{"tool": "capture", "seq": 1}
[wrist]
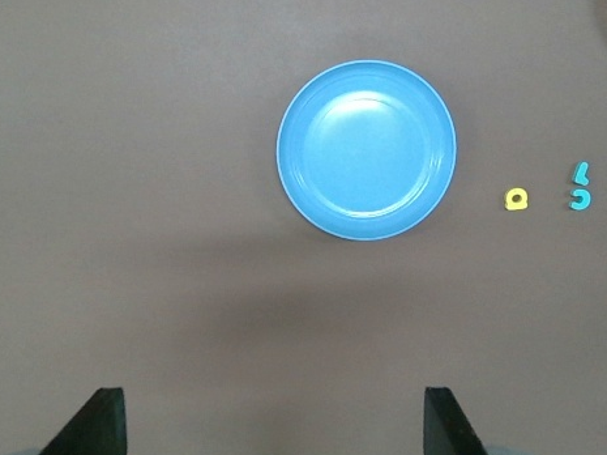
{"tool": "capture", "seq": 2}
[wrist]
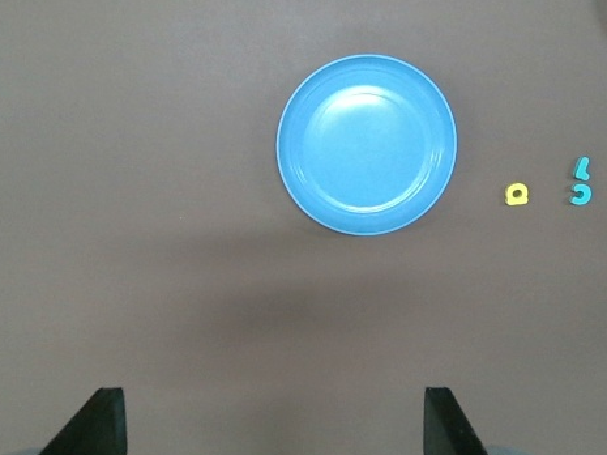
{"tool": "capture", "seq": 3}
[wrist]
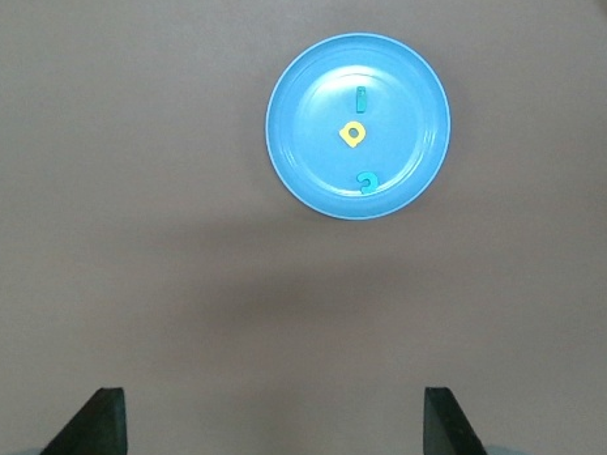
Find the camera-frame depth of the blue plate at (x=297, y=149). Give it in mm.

555 mm

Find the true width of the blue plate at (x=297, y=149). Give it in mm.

198 mm

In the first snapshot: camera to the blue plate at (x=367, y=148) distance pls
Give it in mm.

570 mm

